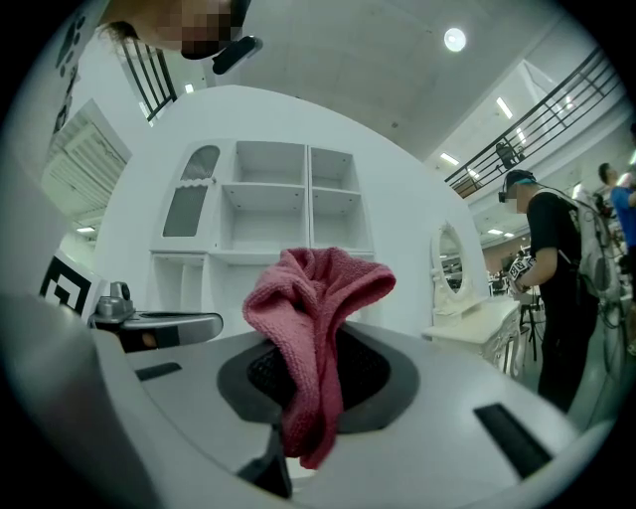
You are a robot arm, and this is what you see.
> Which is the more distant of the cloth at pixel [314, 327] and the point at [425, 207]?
The point at [425, 207]
